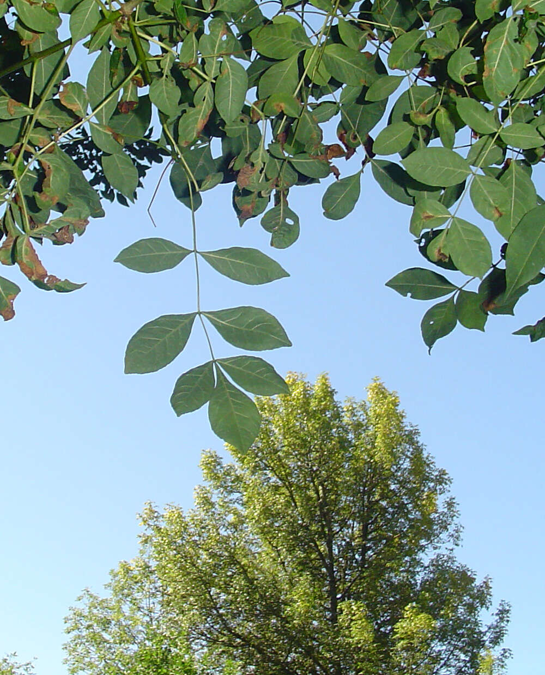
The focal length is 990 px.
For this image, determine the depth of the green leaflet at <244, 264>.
91.9 cm
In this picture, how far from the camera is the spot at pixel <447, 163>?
86.7 cm
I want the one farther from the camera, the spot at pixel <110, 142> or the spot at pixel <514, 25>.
the spot at pixel <110, 142>
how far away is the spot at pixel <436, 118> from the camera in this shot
102.5 cm
